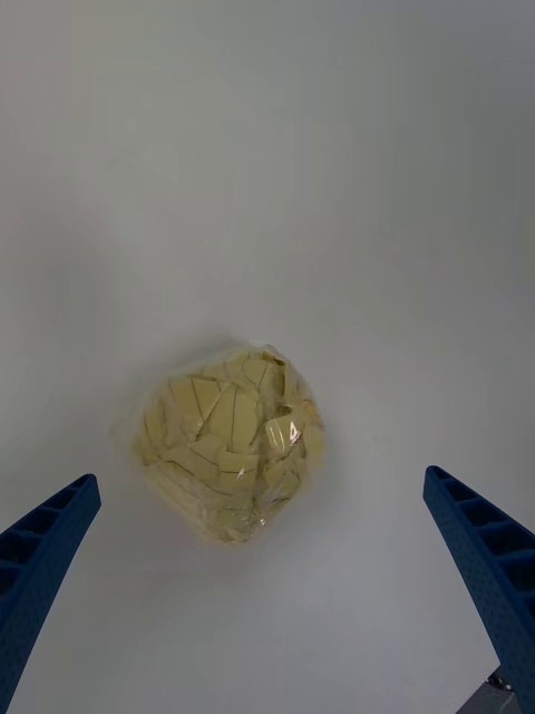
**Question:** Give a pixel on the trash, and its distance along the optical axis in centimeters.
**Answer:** (230, 441), 13.0 centimetres

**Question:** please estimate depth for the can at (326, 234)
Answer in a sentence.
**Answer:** I don't see a can.

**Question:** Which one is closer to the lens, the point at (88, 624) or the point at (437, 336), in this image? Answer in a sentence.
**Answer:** Depth-wise, of the point at (88, 624) and the point at (437, 336), the nearer is the point at (88, 624).

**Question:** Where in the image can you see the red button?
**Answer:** I don't see any red button in this image.

